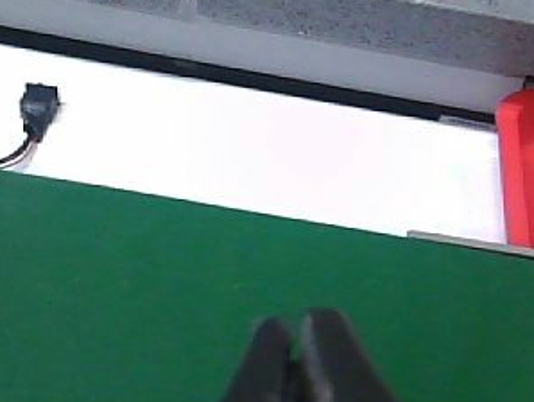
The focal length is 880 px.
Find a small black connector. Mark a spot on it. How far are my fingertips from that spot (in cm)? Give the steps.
Where the fingertips would meet: pixel (307, 383), depth ≈ 11.7 cm
Small black connector: pixel (38, 101), depth ≈ 53.2 cm
Ahead = object depth - fingertip depth = 53.2 - 11.7 = 41.5 cm
Right of the fingertips ≈ -16.0 cm
Down from the fingertips ≈ -5.8 cm
Straight-line distance = √(ahead² + right² + down²) = √(41.5² + (-16.0)² + (-5.8)²) = 44.9 cm
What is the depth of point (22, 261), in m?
0.377
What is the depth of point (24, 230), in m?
0.389
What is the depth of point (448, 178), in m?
0.540
